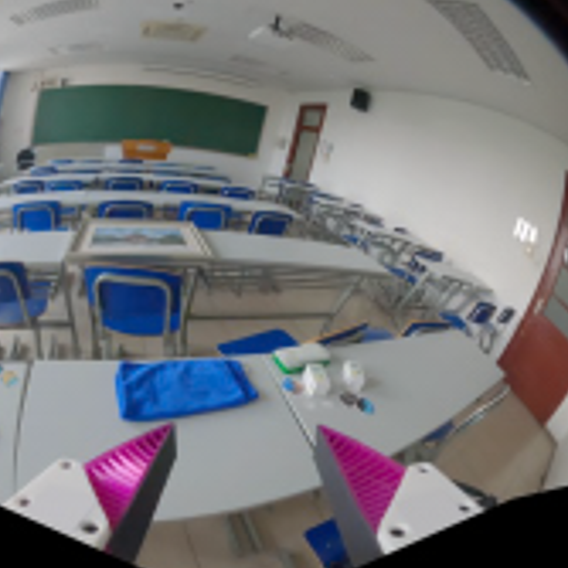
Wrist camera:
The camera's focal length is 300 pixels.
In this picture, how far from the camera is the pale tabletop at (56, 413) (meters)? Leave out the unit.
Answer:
0.411
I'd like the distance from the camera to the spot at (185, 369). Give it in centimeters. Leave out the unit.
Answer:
64.0
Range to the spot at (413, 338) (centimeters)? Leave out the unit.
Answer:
115.7
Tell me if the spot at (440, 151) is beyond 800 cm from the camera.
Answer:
No.
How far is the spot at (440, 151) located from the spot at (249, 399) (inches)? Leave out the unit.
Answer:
174.0
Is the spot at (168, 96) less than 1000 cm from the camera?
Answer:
Yes.
